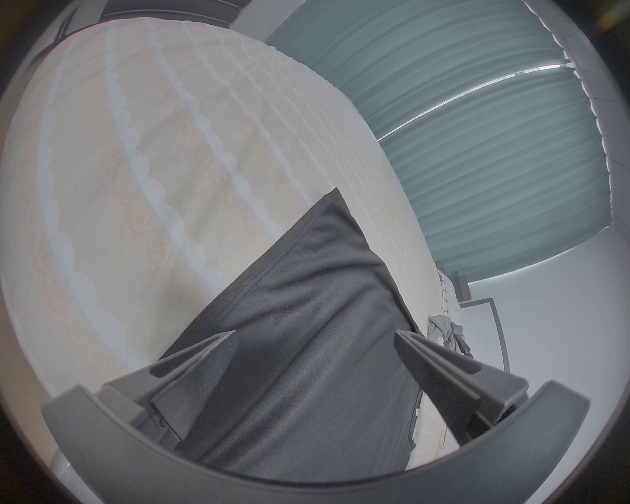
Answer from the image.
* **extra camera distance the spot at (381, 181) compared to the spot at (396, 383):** 337 millimetres
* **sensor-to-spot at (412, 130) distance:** 1061 millimetres
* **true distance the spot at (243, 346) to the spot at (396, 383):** 307 millimetres
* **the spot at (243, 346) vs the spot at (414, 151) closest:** the spot at (243, 346)
